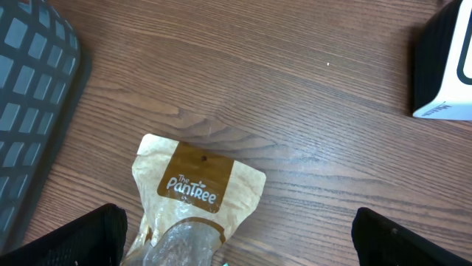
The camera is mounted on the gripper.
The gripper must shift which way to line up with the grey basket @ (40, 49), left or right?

left

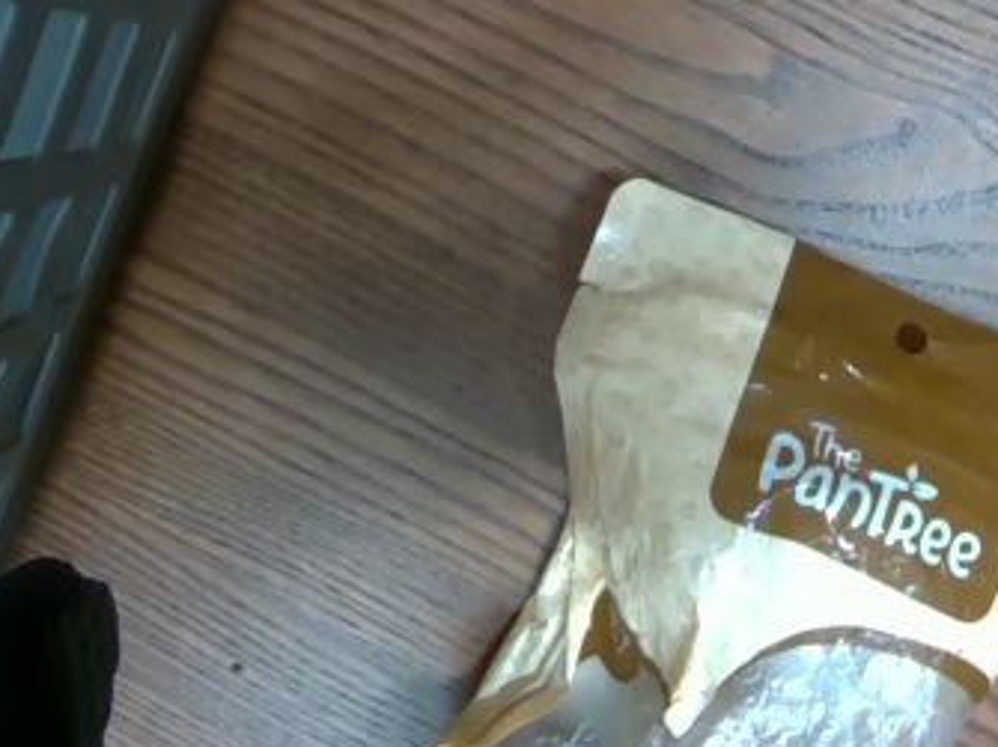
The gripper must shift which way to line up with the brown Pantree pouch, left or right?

right

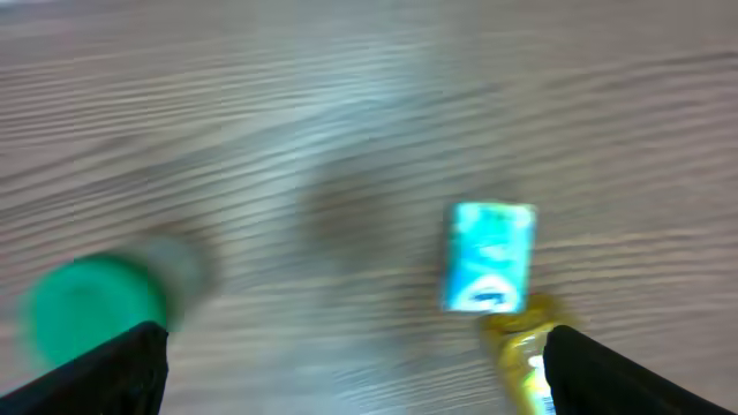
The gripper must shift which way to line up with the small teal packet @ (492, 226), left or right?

right

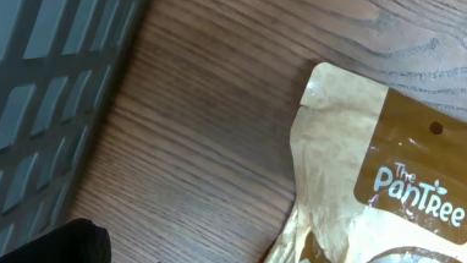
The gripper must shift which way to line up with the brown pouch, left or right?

right

